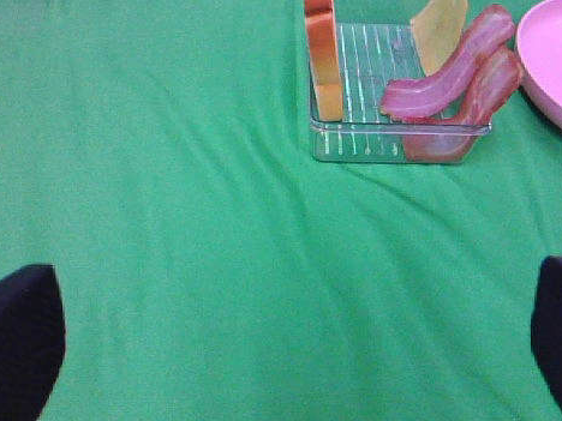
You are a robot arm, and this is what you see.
How much reach is still needed along the approach axis to get level with the green cloth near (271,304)? Tell me briefly. Answer: 0.221 metres.
what correction lines the end effector up with the green cloth? horizontal and vertical
Answer in a sentence. Answer: Go 0.014 metres to the left and 0.159 metres down.
